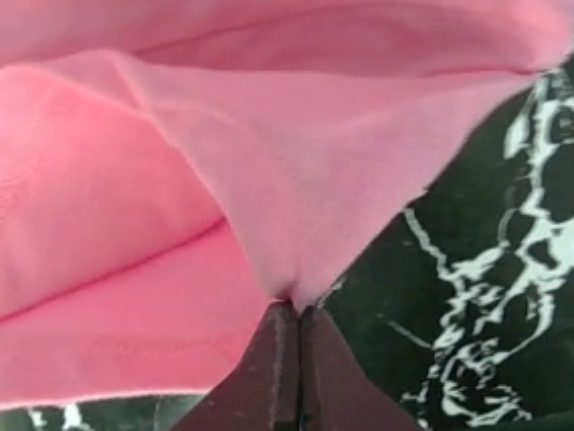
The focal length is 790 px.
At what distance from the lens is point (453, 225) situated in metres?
0.294

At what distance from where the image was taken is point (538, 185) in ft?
0.958

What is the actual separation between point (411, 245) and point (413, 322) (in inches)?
1.44

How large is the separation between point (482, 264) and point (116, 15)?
16.5 cm

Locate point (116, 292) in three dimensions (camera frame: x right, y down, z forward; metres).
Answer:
(-0.048, 0.022, 0.225)

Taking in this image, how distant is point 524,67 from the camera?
0.252 m

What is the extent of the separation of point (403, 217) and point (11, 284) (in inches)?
5.44

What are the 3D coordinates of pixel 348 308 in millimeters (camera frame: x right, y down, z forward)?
(24, 36, 305)

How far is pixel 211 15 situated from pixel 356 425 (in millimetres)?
169

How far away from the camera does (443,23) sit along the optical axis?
243 millimetres

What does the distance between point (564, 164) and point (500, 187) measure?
2.6 cm

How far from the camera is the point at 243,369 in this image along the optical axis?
0.112 m

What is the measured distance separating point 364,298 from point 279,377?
0.654ft

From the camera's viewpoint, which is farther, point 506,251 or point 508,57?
point 506,251

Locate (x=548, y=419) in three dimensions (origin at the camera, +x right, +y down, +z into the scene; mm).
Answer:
(119, 93, 355)

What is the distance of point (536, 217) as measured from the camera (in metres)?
0.299

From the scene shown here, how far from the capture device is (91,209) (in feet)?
0.728

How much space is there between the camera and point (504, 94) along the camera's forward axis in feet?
0.788

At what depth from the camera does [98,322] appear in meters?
0.221
